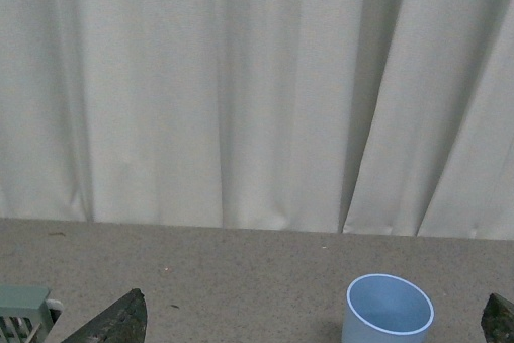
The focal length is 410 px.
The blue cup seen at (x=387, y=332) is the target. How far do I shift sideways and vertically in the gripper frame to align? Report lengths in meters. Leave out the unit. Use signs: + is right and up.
[+0.085, -0.176]
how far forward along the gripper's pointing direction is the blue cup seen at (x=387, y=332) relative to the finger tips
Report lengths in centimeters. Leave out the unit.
17.1
